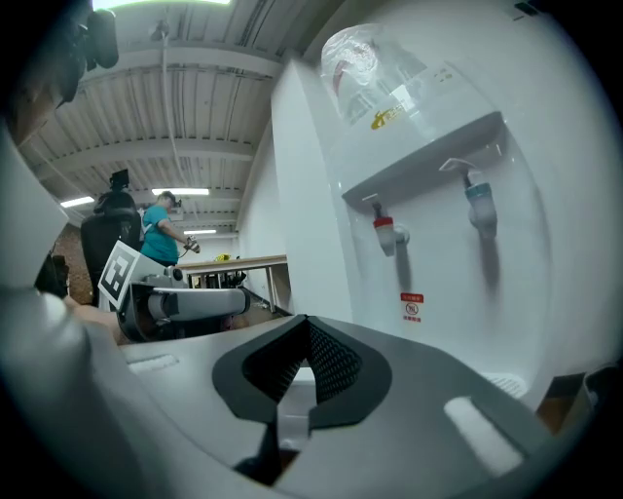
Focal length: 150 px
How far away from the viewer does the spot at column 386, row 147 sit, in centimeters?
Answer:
16.2 centimeters
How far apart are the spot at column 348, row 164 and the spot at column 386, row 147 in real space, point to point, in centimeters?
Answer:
7.2 centimeters
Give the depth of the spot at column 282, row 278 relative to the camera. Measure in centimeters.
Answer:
169.4 centimeters
